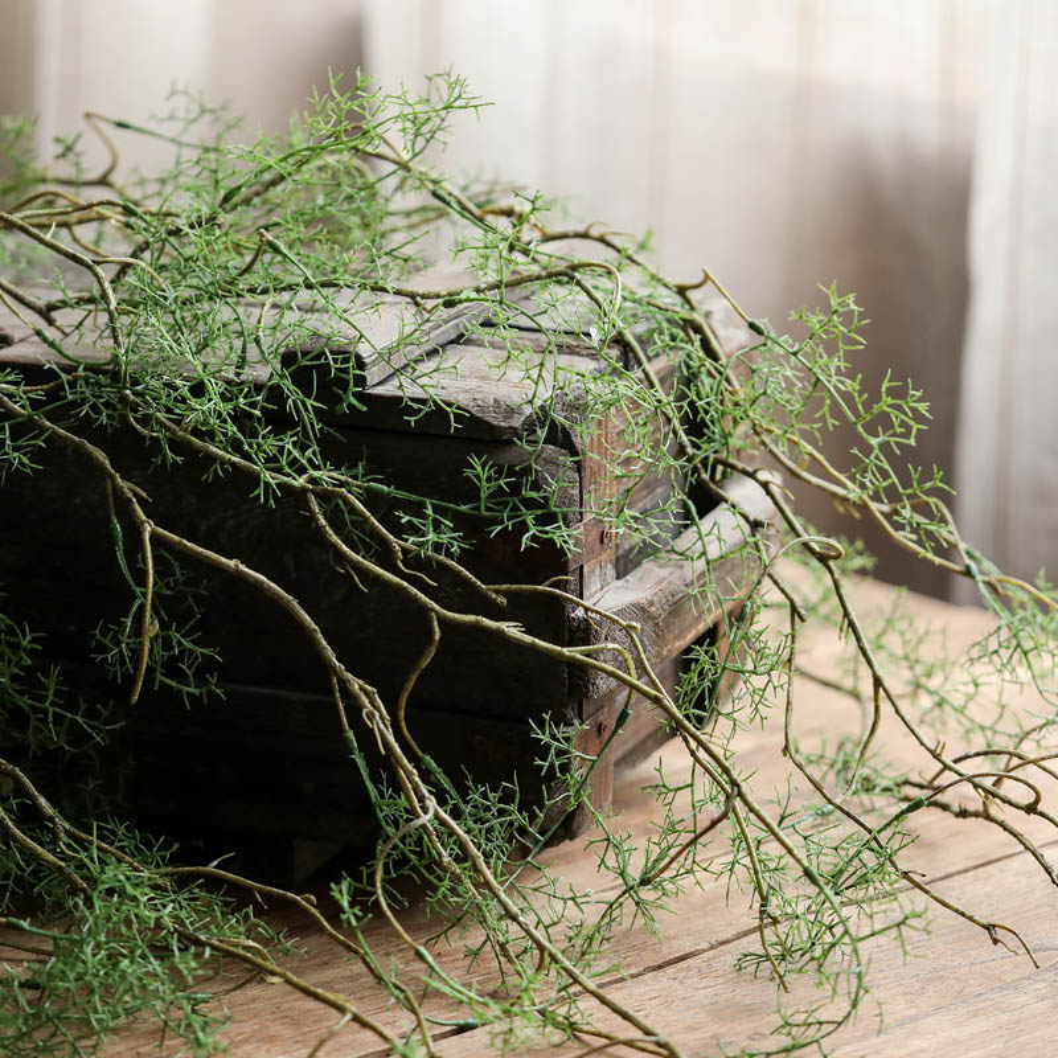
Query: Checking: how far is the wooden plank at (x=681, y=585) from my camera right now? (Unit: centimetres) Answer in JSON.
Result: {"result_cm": 150.2}
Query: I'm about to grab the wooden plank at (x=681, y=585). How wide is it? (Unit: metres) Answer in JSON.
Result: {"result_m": 0.057}
